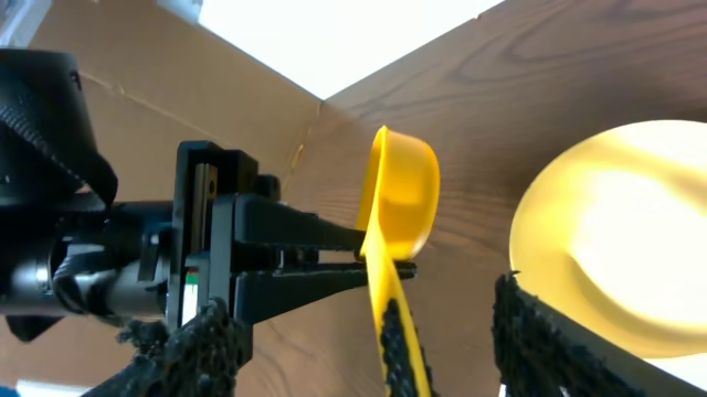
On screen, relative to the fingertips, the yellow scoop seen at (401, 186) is higher.
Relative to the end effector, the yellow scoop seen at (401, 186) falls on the right.
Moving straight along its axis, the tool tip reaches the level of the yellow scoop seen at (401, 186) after 6.2 cm.
